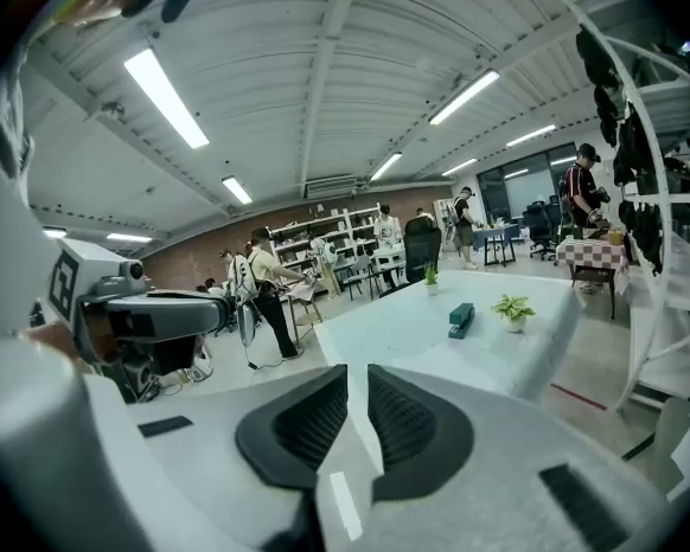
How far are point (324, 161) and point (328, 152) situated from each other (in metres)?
0.35

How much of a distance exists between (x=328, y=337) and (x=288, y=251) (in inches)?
166.88

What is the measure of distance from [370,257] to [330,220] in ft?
6.22

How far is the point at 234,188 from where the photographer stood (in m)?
2.76

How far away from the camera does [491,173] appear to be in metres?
3.72

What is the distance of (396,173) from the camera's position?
4726 mm

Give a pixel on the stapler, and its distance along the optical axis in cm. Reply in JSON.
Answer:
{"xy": [461, 320], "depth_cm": 36.2}

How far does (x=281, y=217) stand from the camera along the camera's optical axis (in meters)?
4.65

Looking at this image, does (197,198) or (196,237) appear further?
(196,237)

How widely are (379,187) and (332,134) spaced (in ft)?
8.19

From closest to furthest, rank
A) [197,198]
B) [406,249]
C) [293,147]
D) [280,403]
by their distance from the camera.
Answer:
[280,403], [406,249], [293,147], [197,198]

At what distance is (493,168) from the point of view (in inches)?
141.94

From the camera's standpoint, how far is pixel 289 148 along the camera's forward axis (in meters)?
2.64

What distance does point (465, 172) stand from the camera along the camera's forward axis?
14.151 feet

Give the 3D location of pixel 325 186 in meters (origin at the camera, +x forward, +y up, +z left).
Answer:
(4.333, 2.314, 0.520)

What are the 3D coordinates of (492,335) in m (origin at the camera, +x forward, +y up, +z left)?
(0.326, -0.139, -0.341)

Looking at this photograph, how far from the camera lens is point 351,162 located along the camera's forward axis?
12.501ft

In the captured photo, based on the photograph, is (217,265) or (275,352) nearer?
(275,352)
